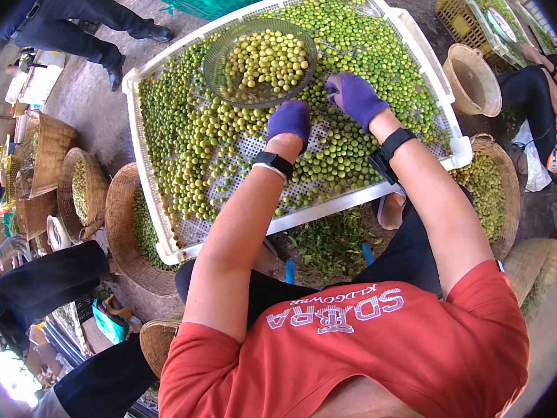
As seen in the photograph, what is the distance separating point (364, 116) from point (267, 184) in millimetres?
198

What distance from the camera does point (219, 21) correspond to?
38.7 cm

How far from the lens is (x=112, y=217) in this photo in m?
0.75

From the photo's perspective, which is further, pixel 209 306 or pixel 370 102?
pixel 370 102

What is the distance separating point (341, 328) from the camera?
205 millimetres

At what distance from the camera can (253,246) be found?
12.19 inches

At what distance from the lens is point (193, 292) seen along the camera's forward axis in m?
0.24

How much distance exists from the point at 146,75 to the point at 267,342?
740 mm

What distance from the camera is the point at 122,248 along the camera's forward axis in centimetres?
78.7

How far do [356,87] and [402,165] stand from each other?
0.499ft

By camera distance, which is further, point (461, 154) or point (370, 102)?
point (461, 154)

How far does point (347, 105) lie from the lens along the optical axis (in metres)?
0.33

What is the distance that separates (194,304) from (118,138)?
116.2cm

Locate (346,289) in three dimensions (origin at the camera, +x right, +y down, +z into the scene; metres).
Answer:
(0.099, 0.118, 0.283)

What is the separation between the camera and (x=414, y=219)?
1.054ft

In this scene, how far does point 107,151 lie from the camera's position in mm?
897

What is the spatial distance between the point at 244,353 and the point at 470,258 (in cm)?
28.6

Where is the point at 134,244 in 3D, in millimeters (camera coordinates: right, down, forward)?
(-699, 177, 860)

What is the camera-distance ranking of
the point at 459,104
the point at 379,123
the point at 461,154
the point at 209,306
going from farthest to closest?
1. the point at 459,104
2. the point at 461,154
3. the point at 379,123
4. the point at 209,306

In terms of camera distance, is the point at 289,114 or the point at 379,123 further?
the point at 289,114

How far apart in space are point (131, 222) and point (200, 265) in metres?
0.87

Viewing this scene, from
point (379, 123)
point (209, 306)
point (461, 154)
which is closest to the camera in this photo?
point (209, 306)

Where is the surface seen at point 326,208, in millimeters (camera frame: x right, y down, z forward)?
(96, -1, 422)
